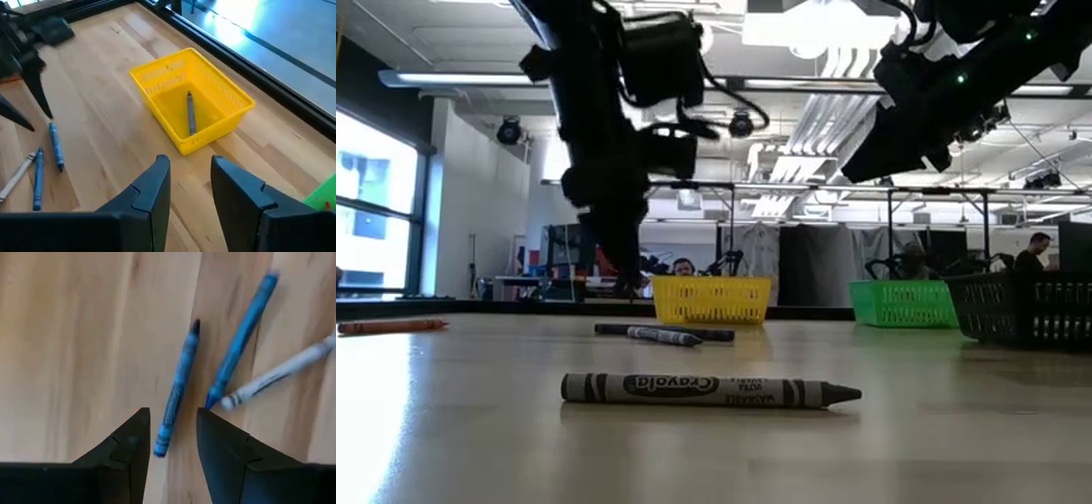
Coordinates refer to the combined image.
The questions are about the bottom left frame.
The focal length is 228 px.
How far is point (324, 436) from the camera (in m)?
0.144
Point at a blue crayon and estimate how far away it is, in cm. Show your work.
Location: (177, 388)
Opposite edges: (158, 456), (198, 319)
Apparent size = √((198 − 158)² + (456 − 319)²) = 143 px
True size ≈ 9.3 cm
Depth = focal length × true size / apparent size = 228 × 9.3 / 143 = 14.8 cm
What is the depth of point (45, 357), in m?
0.156
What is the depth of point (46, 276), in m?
0.152
